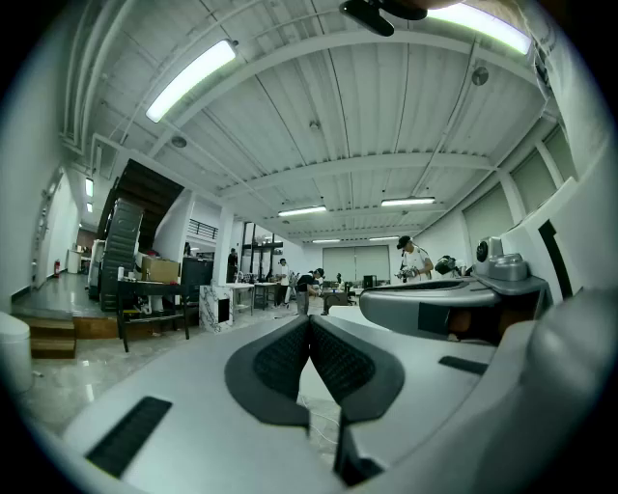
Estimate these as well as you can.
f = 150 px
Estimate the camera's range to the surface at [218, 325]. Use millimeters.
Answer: 2186
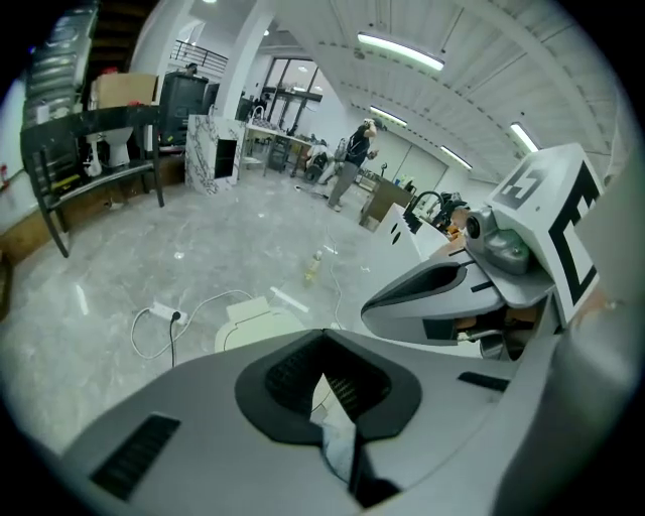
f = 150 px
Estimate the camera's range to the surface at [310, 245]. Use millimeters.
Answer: 1401
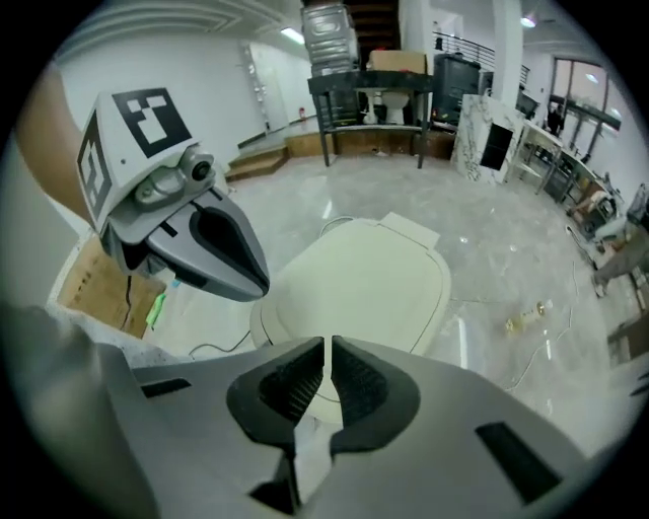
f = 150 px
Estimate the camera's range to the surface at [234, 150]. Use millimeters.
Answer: 1969
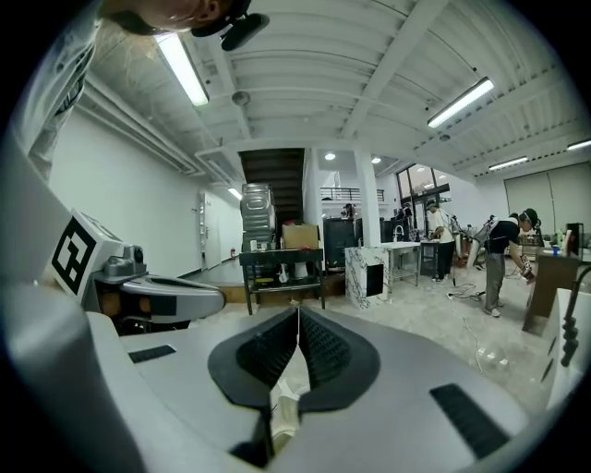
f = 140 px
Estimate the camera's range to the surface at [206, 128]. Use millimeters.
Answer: 1486
